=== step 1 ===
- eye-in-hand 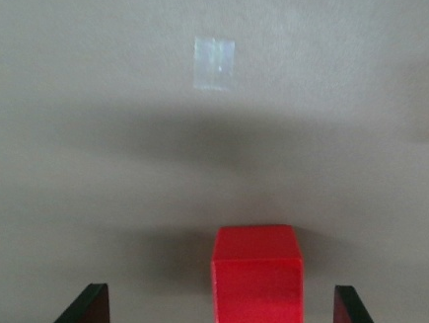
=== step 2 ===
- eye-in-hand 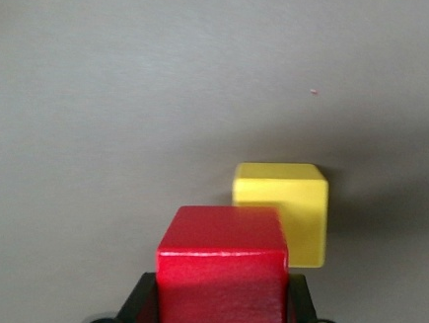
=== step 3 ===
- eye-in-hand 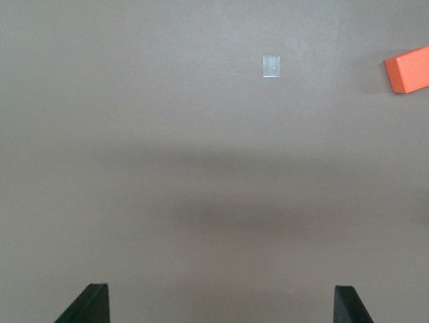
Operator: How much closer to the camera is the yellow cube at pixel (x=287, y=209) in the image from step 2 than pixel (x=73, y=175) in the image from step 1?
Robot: 4.7 cm.
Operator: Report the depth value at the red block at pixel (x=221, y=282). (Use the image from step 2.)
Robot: 14.7 cm.
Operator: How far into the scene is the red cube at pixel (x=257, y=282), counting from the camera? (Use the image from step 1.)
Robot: 20.2 cm.
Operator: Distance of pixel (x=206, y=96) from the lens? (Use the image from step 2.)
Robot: 22.8 cm.
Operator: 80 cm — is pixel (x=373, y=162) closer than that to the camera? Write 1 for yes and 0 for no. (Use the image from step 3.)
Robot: 1
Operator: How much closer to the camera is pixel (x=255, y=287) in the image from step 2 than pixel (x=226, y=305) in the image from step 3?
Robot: 45.8 cm.
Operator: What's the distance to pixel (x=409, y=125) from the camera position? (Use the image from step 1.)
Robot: 22.2 cm.
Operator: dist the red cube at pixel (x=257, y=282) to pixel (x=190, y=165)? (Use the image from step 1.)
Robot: 8.0 cm.
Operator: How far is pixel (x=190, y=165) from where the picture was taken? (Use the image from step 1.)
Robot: 23.6 cm.
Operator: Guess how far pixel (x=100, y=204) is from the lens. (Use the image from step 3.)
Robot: 59.4 cm.
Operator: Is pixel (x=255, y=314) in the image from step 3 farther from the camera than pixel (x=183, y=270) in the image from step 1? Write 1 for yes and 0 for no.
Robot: 1
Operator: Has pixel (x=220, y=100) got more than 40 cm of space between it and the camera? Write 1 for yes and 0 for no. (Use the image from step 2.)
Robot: 0
